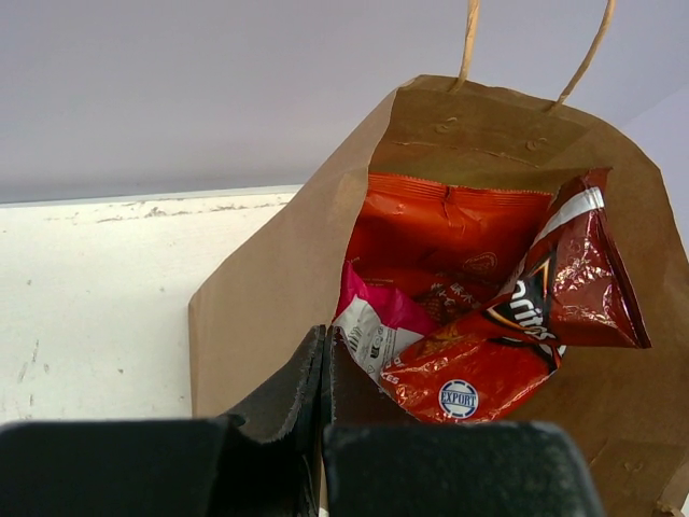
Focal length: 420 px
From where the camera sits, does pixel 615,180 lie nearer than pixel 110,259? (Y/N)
Y

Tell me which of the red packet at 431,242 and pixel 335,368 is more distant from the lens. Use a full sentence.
Seen from the camera, of the red packet at 431,242 and pixel 335,368 the further one is the red packet at 431,242.

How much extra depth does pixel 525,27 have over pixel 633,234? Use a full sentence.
From the camera, pixel 525,27 is more distant than pixel 633,234 by 0.143 m.

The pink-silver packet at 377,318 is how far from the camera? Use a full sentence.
The distance from the camera to the pink-silver packet at 377,318 comes out to 0.248 m.

